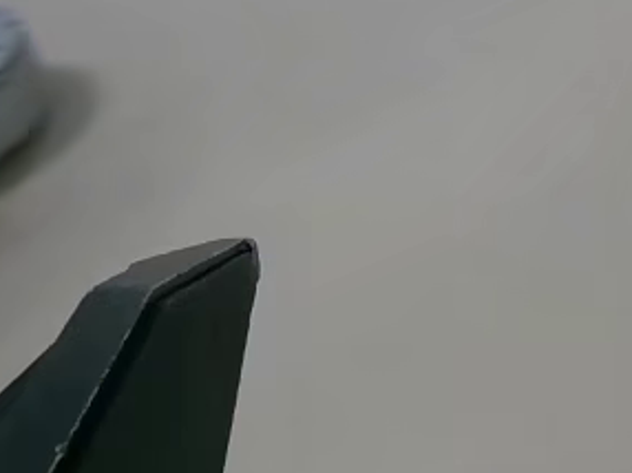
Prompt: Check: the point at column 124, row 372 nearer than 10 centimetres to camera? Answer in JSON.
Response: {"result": true}

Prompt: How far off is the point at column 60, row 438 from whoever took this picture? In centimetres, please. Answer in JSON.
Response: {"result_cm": 6.6}

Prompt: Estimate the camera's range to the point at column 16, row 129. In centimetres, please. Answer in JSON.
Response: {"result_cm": 34.4}

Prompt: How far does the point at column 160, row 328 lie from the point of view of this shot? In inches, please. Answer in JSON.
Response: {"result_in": 3.0}

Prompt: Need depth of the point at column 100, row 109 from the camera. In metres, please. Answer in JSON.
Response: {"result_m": 0.361}

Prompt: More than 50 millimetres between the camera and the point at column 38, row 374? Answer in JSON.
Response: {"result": true}

